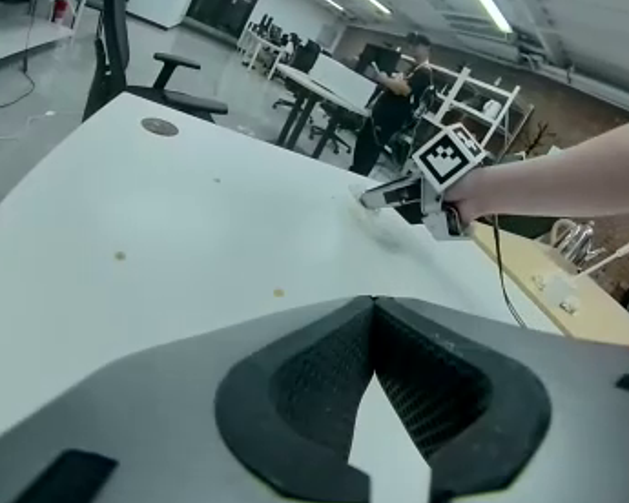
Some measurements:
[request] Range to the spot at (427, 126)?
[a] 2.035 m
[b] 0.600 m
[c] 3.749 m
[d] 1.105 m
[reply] c
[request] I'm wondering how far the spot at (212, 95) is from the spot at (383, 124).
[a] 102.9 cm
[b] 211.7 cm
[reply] b
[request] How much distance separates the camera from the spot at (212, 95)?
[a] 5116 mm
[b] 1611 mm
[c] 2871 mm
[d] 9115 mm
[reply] c
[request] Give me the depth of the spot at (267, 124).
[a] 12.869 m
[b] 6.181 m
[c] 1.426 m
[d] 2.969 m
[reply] d
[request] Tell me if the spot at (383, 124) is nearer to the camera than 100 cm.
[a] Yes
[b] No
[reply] b
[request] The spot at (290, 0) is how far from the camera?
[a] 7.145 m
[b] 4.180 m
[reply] b
